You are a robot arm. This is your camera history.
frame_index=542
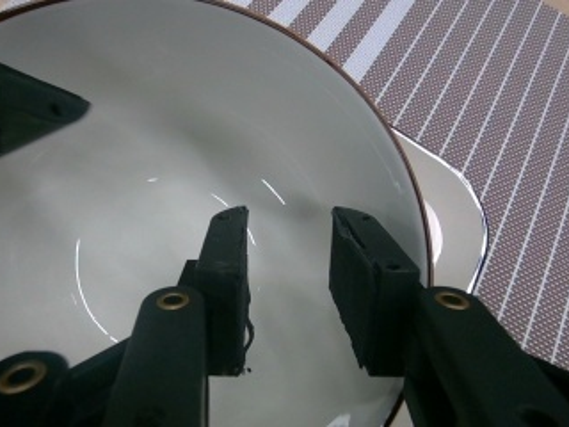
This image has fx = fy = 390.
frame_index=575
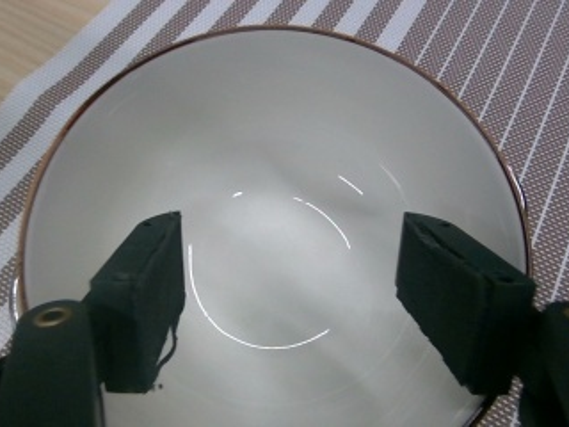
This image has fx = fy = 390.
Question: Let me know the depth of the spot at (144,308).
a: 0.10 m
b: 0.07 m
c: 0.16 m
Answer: b

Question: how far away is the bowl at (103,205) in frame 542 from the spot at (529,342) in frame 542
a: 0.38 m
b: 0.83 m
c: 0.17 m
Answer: c

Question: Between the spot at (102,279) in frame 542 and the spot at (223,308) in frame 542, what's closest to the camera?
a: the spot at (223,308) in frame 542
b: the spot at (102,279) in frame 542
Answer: a

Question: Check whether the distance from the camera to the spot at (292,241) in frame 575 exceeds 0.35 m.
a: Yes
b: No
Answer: b

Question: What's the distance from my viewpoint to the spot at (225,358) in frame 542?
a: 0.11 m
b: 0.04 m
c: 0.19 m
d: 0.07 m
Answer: d

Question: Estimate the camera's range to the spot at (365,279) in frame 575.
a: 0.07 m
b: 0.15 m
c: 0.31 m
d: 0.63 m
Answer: b

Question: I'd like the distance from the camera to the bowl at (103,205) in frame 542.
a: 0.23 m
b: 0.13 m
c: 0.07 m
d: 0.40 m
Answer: b

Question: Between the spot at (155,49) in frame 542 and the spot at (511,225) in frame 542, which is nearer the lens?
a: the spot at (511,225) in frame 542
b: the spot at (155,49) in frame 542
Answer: b

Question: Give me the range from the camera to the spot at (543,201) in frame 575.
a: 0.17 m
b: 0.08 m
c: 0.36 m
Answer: a

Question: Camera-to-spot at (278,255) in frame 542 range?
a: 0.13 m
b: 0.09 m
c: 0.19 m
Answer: a

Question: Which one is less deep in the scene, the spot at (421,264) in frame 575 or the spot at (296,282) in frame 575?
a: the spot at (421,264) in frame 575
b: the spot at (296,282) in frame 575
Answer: a

